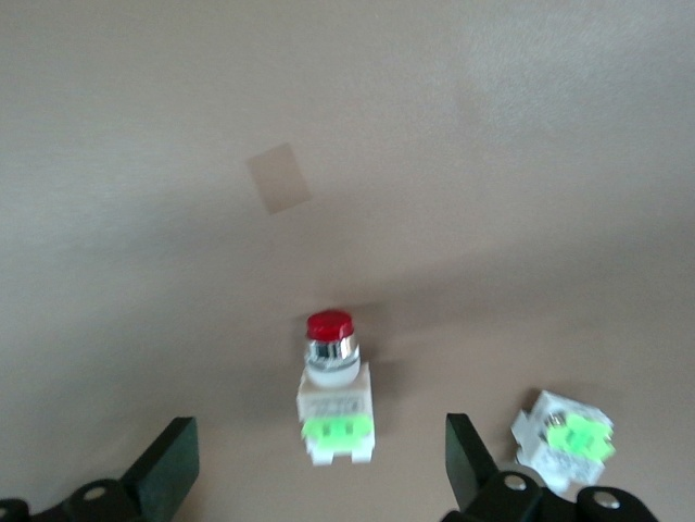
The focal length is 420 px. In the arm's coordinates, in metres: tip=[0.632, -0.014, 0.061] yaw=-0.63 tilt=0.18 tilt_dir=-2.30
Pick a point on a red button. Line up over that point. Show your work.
Red button: at (329, 325)
Spot straight below the gripper: (331, 369)
Offset right in the image: about 0.000 m
Offset up in the image: about 0.021 m
Image right, in the arm's axes = (cos(yaw), sin(yaw)) = (cos(-0.63), sin(-0.63)) = (0.808, -0.589)
Image up, in the arm's axes = (-sin(yaw), cos(yaw)) = (0.589, 0.808)
Move = offset right * image right + offset up * image up = 0.000 * (0.808, -0.589) + 0.021 * (0.589, 0.808) = (0.012, 0.017) m
New position = tip + move = (0.632, -0.014) + (0.012, 0.017) = (0.644, 0.003) m
Distance to move = sqrt(0.012^2 + 0.017^2) = 0.021 m
Lined up before the move (within 0.02 m)? 0.021 >= 0.02, so no
